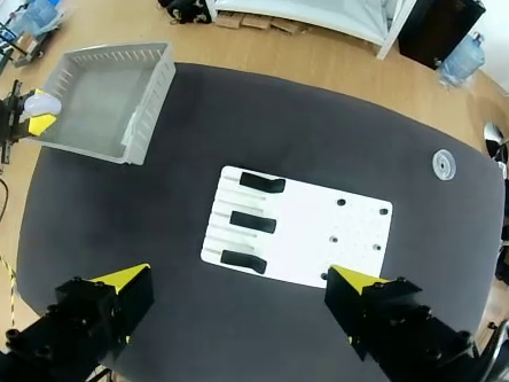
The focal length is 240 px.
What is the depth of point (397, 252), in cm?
35.3
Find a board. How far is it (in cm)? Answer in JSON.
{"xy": [336, 233], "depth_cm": 36.3}
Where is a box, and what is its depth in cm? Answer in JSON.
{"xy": [107, 102], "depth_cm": 45.4}
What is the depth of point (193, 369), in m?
0.341
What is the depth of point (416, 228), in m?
0.357
